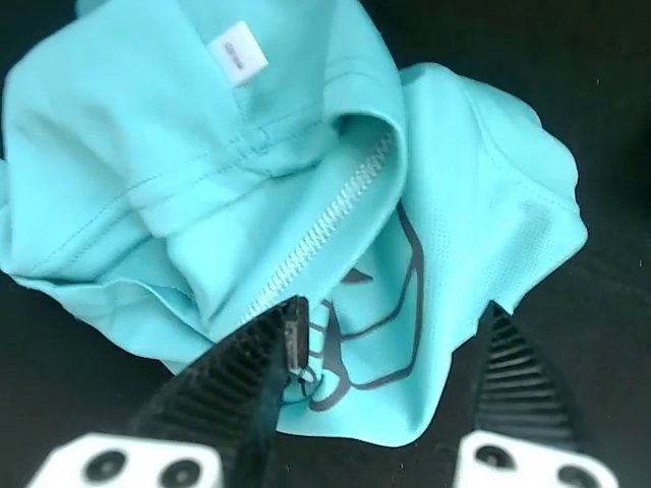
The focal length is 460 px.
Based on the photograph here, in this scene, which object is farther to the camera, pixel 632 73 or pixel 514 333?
pixel 632 73

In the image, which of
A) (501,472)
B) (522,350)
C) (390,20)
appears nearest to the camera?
(501,472)

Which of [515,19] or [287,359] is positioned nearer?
[287,359]

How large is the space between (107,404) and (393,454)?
0.148 meters

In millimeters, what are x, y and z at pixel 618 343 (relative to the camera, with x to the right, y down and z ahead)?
(135, 47, 221)

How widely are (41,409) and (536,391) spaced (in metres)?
0.242

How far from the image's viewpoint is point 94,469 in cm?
7.2

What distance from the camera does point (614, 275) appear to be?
0.691 ft

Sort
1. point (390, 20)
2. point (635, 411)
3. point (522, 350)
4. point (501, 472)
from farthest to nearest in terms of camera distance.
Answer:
point (635, 411)
point (390, 20)
point (522, 350)
point (501, 472)

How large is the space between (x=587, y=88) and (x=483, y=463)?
0.551 ft

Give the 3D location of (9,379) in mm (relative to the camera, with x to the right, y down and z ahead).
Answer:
(-163, 67, 227)

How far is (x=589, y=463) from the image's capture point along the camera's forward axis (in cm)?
7.6

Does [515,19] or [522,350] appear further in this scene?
[515,19]

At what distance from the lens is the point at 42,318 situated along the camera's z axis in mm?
217

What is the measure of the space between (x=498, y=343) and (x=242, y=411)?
0.059 meters

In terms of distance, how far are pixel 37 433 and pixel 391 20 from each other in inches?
10.35

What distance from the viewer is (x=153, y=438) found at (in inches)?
3.18

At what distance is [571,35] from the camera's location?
0.594 feet

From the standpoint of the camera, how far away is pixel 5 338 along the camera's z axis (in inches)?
8.65

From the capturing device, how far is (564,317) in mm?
216

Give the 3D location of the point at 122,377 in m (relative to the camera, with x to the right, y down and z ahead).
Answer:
(-0.106, 0.066, 0.227)

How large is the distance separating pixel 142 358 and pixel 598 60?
9.47 inches

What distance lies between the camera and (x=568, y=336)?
0.219 m
